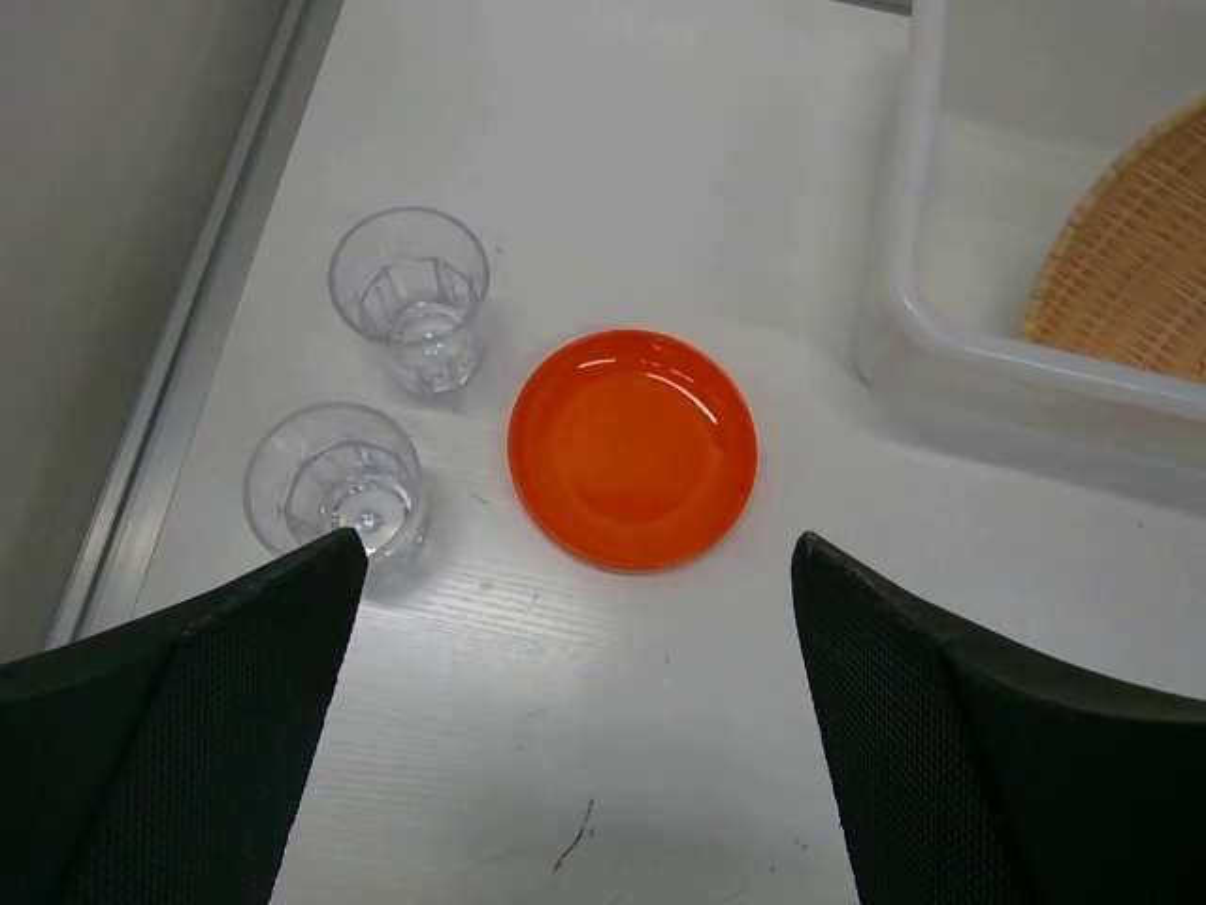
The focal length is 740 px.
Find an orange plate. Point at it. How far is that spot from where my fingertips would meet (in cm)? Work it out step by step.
Where the fingertips would meet: pixel (572, 542), depth ≈ 14.9 cm
Orange plate: pixel (630, 442), depth ≈ 45.8 cm
Ahead = object depth - fingertip depth = 45.8 - 14.9 = 30.9 cm
Right of the fingertips ≈ 2.3 cm
Down from the fingertips ≈ -2.7 cm
Distance = √(ahead² + right² + down²) = √(30.9² + 2.3² + (-2.7)²) = 31.1 cm
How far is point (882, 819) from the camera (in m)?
0.099
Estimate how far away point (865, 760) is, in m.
0.105
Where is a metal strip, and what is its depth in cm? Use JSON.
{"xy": [127, 519], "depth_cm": 42.8}
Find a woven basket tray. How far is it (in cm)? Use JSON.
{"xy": [1120, 293], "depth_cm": 48.8}
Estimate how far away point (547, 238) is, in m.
0.496
